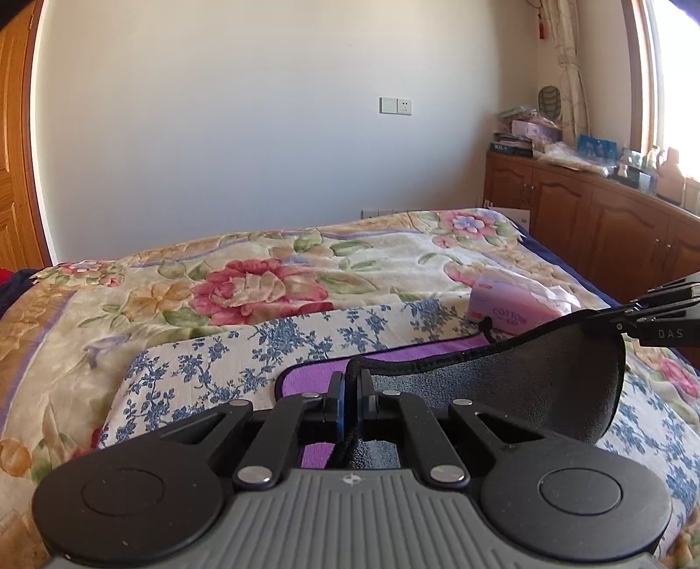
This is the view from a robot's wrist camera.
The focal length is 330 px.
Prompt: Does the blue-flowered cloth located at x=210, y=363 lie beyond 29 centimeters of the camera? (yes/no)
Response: yes

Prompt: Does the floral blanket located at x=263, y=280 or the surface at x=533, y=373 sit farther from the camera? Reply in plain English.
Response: The floral blanket located at x=263, y=280, I'd say.

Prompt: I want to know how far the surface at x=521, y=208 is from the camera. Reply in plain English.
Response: About 148.9 centimeters.

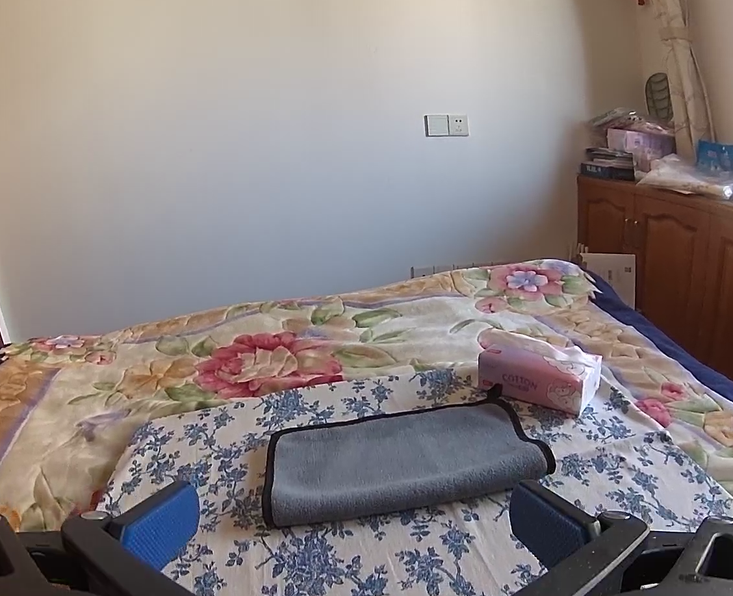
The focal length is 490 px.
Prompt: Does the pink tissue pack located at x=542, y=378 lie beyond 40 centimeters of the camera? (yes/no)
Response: yes

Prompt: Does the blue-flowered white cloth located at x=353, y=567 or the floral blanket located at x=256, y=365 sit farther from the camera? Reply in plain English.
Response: The floral blanket, I'd say.

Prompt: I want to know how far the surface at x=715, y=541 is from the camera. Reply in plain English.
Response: About 7.2 centimeters.

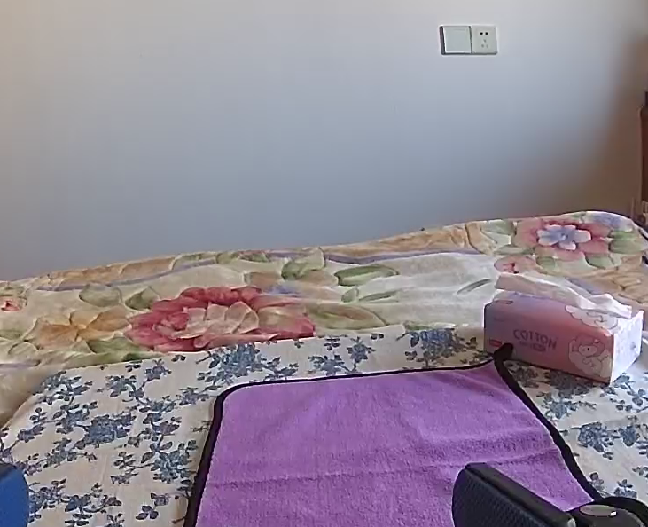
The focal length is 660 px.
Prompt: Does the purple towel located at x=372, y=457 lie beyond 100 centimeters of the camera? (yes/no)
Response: no

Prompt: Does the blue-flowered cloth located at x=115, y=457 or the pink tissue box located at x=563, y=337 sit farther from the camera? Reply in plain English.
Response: The pink tissue box, I'd say.

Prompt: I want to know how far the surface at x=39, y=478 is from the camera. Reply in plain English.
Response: About 48.9 centimeters.

